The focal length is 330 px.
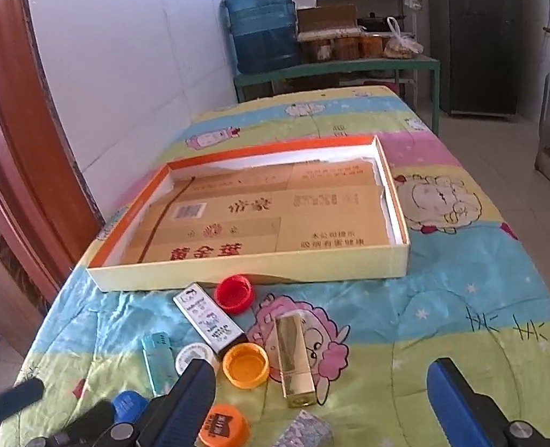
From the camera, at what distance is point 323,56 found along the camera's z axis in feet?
3.998

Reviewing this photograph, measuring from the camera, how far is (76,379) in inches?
8.82

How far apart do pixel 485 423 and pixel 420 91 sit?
267.9 centimetres

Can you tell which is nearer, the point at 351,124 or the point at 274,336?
the point at 274,336

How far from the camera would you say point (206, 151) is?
57.5cm

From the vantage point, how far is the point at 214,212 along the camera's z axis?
0.370 metres

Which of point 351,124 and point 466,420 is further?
point 351,124

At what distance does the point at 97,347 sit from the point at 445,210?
1.188ft

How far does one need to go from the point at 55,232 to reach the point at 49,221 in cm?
1.9

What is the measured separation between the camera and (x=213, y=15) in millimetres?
1023

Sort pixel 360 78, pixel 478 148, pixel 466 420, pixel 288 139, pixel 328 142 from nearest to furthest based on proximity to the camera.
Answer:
pixel 466 420
pixel 328 142
pixel 288 139
pixel 478 148
pixel 360 78

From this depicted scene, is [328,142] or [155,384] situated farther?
[328,142]

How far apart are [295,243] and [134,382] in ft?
0.610

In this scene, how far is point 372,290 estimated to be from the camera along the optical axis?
24.1cm

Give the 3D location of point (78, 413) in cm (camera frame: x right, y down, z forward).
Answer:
(-16.5, 14.0, 19.7)

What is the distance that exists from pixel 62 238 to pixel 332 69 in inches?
44.44

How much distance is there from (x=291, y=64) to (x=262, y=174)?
0.987 m

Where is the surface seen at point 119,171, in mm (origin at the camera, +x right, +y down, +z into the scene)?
(-270, -97, 525)

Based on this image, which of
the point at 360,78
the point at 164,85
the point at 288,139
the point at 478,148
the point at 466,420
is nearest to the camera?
the point at 466,420

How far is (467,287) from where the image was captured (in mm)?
223

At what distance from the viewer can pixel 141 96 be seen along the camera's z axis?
59.7cm

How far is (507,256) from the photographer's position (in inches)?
9.35

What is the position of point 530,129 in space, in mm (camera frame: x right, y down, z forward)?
(1735, -751, 1747)
